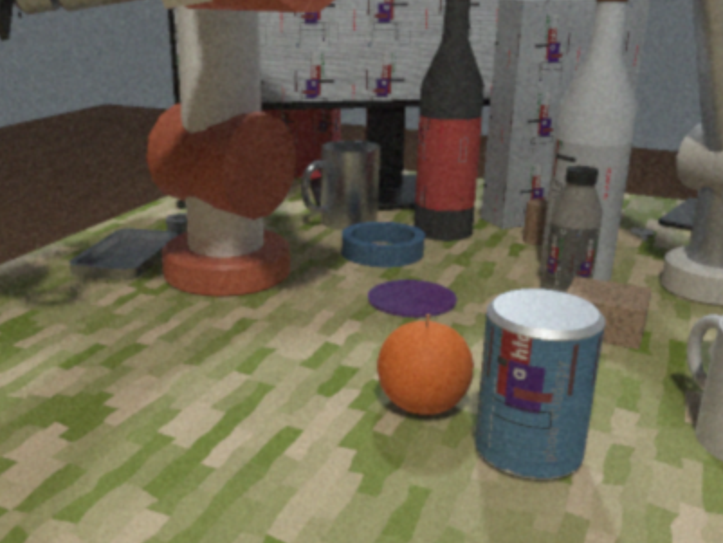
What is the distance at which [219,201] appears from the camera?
0.765 m

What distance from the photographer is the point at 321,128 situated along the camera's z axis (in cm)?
123.1

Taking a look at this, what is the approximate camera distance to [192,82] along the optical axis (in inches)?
29.59

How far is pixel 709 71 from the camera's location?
2.406ft

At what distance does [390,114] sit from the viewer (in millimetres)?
1139

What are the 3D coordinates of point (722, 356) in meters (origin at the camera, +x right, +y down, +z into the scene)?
(0.242, 0.057, 0.537)

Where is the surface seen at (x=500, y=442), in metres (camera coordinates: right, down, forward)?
(0.091, 0.113, 0.515)

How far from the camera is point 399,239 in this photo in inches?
37.73

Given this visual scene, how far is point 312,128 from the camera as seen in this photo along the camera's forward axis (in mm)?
1234

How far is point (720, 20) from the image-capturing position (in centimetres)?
70.3

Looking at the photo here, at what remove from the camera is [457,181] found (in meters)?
0.950
